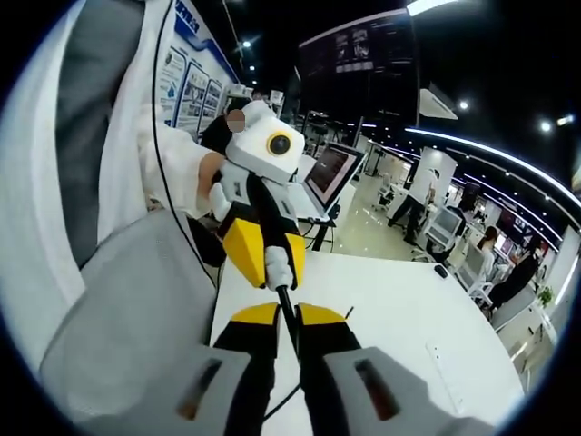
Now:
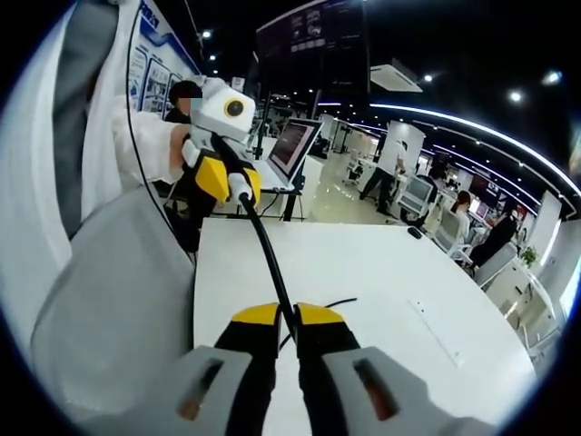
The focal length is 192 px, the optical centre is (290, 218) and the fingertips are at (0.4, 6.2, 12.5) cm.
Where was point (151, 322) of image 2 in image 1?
[166, 347]
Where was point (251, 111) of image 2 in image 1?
[300, 148]
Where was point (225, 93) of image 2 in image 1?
[269, 122]
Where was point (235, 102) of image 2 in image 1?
[281, 136]
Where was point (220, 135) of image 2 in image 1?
[258, 176]
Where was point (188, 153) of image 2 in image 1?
[216, 203]
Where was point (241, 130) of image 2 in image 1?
[286, 171]
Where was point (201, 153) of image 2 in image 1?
[233, 209]
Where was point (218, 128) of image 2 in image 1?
[257, 167]
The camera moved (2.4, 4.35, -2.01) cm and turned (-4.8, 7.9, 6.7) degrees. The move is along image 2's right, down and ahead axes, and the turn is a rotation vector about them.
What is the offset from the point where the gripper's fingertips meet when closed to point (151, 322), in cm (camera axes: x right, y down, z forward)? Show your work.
Same point in image 1: (166, 347)
Lens distortion: too large to triangulate
Depth by eye: about 20.6 cm
Right of the camera: about -21.7 cm
Down from the camera: about 16.1 cm
From the fingertips = (right, down, depth) - fingertips = (-21.7, 16.1, 20.6) - (0.4, 6.2, 12.5) = (-22.1, 9.9, 8.1) cm
Between the fingers? no
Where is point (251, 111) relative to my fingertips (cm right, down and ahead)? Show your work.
Same point in image 1: (300, 148)
Lens distortion: too large to triangulate
Depth by eye: about 21.0 cm
Right of the camera: about -4.8 cm
Down from the camera: about -13.5 cm
From the fingertips = (right, down, depth) - fingertips = (-4.8, -13.5, 21.0) - (0.4, 6.2, 12.5) = (-5.2, -19.7, 8.5) cm
Between the fingers? no
